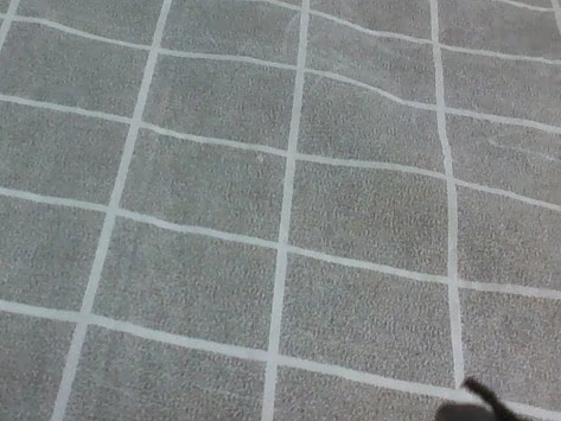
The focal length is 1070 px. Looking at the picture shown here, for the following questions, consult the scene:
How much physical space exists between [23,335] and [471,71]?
200mm

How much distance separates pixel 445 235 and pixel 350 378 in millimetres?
67

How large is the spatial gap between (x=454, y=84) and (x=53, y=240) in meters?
0.163

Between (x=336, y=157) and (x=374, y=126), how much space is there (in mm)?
23

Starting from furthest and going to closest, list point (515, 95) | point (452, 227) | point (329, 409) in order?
1. point (515, 95)
2. point (452, 227)
3. point (329, 409)

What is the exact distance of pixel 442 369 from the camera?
0.908ft

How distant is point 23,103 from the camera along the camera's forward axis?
311mm

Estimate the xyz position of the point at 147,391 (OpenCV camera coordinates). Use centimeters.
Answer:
(-3.1, 4.2, 24.7)

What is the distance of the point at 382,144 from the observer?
340 mm

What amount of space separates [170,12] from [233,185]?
0.087m

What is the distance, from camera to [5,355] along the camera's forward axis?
0.801 ft

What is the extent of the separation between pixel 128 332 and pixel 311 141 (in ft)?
0.329

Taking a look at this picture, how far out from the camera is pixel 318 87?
1.162 ft

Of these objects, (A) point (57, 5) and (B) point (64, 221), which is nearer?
(B) point (64, 221)

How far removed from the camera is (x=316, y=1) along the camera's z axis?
0.393 metres

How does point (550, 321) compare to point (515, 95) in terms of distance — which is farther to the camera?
point (515, 95)

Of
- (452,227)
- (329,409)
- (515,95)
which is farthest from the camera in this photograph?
(515,95)

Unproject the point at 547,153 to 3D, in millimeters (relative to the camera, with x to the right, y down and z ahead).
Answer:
(86, -18, 357)

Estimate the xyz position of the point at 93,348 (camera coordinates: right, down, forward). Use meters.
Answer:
(-0.045, 0.033, 0.252)

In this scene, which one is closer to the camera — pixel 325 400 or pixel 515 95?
pixel 325 400

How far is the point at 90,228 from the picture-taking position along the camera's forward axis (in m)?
0.280

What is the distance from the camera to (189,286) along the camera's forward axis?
27.5cm

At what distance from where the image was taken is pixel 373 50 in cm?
37.8
